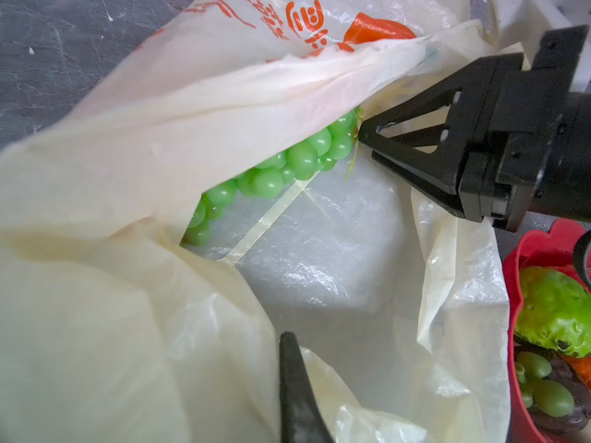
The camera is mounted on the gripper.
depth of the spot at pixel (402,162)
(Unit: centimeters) 14.7 cm
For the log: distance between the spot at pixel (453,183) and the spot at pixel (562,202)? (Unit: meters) 0.046 m
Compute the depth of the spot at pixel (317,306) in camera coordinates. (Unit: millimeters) 187 mm
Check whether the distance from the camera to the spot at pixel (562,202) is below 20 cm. yes
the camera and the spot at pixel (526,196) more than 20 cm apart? no
